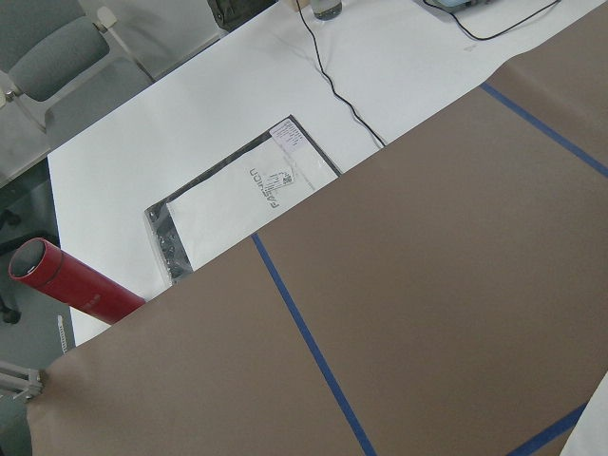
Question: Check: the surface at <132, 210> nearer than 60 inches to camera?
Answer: Yes

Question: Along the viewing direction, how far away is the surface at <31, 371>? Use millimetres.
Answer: 632 millimetres

